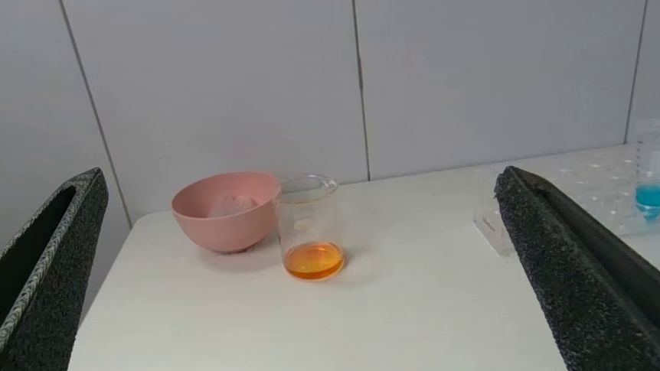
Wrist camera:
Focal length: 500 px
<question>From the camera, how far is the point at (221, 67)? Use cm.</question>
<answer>71.1 centimeters</answer>
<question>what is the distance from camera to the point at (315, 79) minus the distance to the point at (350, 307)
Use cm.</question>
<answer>21.2 centimeters</answer>
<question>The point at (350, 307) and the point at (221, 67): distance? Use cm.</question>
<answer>39.6 centimeters</answer>
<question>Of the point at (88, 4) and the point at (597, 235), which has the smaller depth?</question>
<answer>the point at (597, 235)</answer>
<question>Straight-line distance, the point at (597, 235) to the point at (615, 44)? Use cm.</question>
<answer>77.3 centimeters</answer>
